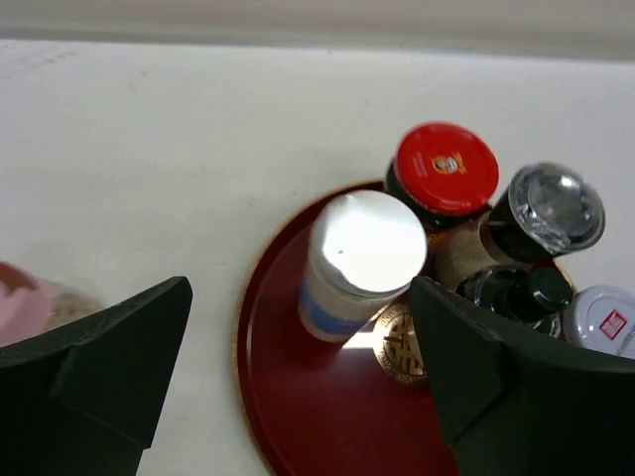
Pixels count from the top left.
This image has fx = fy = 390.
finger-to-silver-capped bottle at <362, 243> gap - 0.06 m
